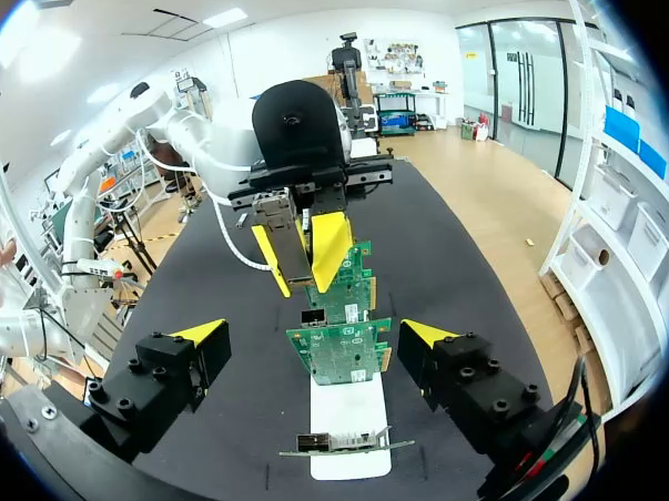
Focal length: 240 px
range to the surface at [388, 306]: 0.311 m
deeper of the surface at [214, 74] and the green circuit cards located at [343, 350]: The surface at [214, 74]
the surface at [408, 167] distance from lens: 0.628 m
nearest to cam (the surface at [432, 203]|the slim silver metal optical module located at [291, 238]): The slim silver metal optical module located at [291, 238]
range to the surface at [344, 73]: 1.576 m
